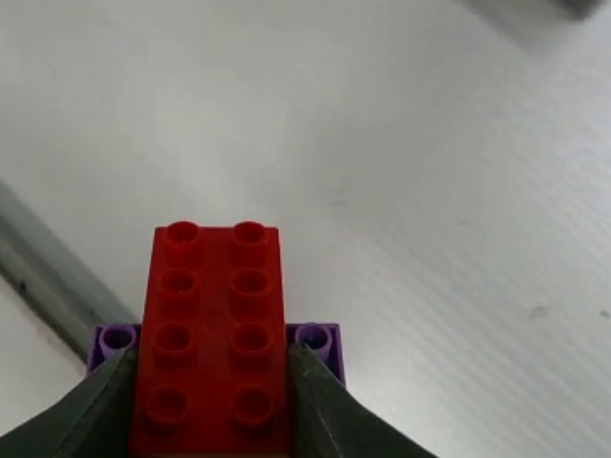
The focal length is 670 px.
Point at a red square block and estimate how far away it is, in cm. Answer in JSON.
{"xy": [210, 425], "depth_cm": 12.7}
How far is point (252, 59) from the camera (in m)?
0.265
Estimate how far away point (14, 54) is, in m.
0.295
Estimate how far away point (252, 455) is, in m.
0.124
